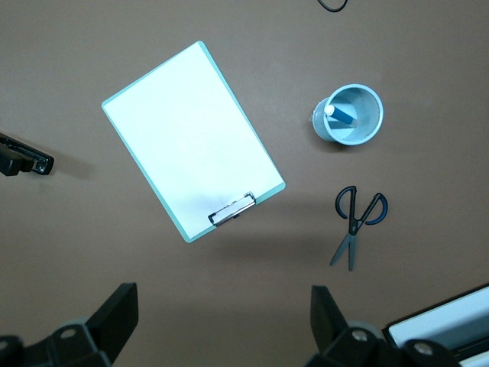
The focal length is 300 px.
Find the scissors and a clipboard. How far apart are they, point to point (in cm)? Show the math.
Scissors: at (355, 223), depth: about 55.3 cm
Clipboard: at (180, 121), depth: about 54.6 cm
Difference across the image: about 37.7 cm
Depth difference = 55.3 - 54.6 = 0.7 cm
Total distance = sqrt(difference across the image^2 + depth difference^2) = sqrt(37.7^2 + 0.7^2) = 37.7 cm
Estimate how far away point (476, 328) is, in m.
0.55
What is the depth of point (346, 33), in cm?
51.8
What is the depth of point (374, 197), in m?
0.55
